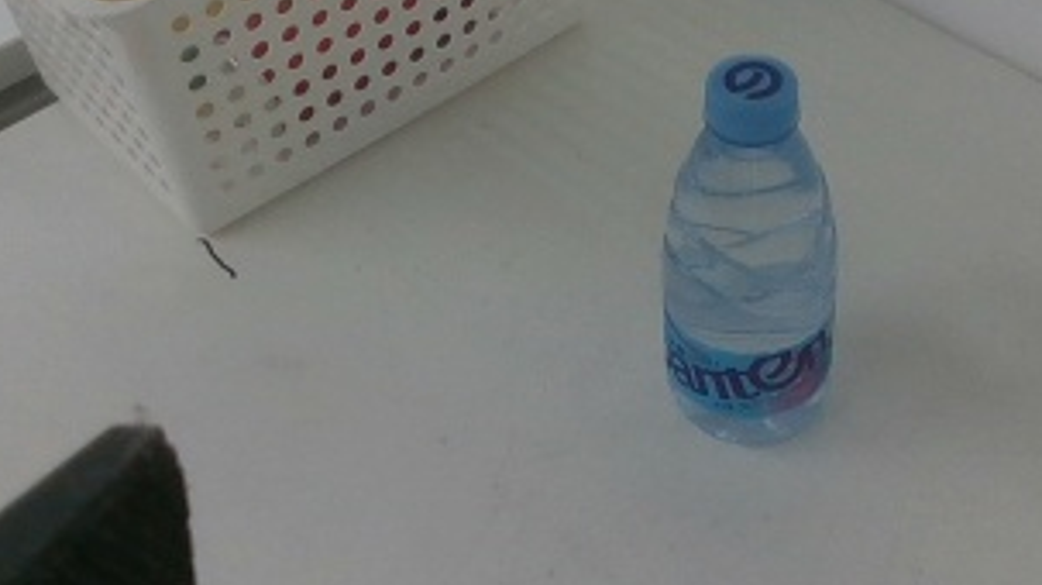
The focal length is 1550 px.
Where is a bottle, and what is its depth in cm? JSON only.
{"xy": [754, 249], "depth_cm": 52.6}
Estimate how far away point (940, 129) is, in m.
0.74
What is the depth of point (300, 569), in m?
0.58
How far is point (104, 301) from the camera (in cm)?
67.9
